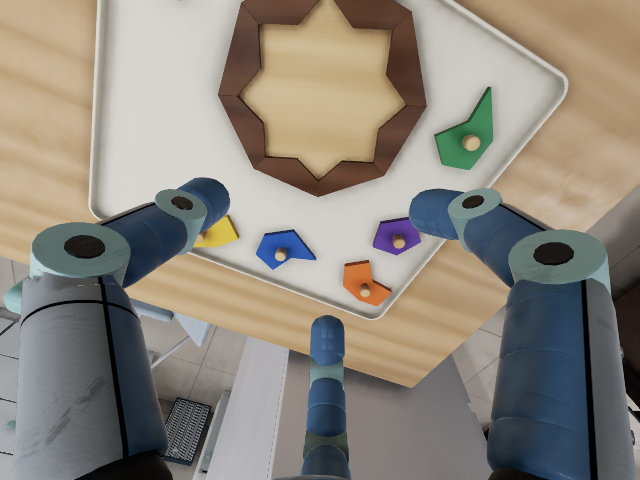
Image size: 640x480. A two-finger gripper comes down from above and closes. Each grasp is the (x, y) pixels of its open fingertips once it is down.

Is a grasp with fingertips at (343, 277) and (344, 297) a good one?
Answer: No

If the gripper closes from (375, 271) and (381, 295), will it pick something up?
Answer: No

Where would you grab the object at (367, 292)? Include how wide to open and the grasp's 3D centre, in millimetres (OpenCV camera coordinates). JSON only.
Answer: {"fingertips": [[358, 275], [366, 298]], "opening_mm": 48, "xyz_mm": [63, 70, 435]}

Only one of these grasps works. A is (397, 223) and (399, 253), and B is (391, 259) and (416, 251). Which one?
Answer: A

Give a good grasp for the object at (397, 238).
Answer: [[384, 243], [410, 234]]

